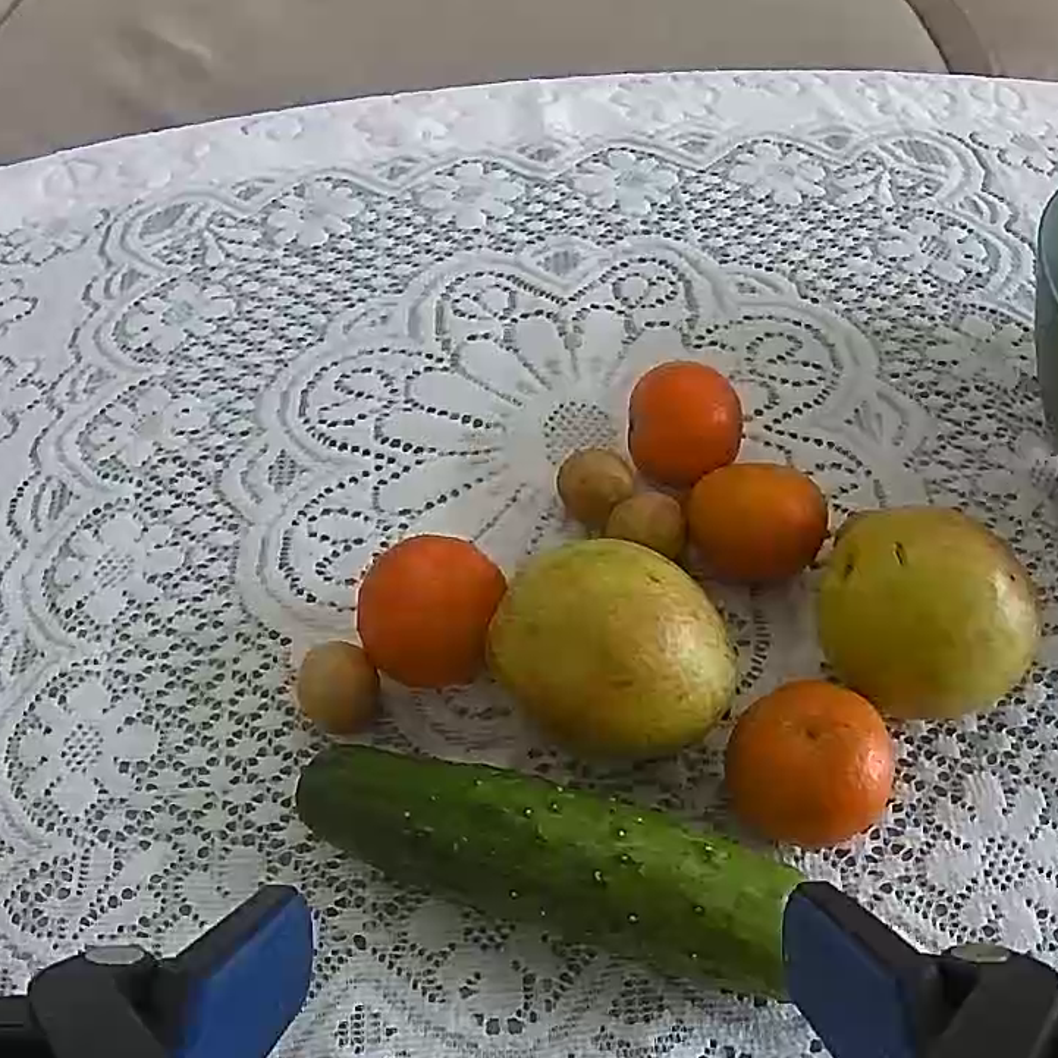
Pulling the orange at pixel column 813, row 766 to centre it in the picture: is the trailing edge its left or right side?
right
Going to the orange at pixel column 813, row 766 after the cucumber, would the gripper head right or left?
right
